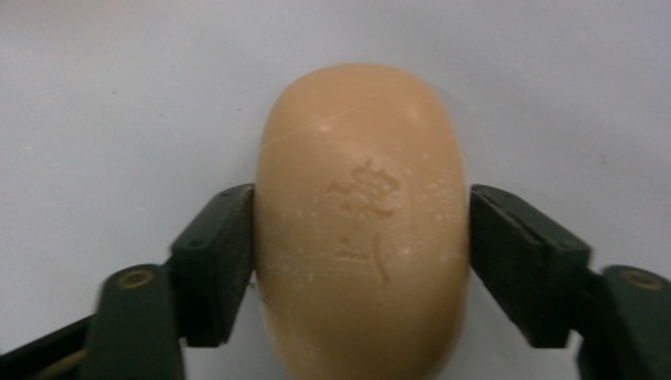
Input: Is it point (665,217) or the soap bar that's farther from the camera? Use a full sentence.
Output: In this photo, of point (665,217) and the soap bar, the more distant one is point (665,217).
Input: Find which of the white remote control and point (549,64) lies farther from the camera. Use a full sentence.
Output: I'd need a view that shows the white remote control, and this one doesn't.
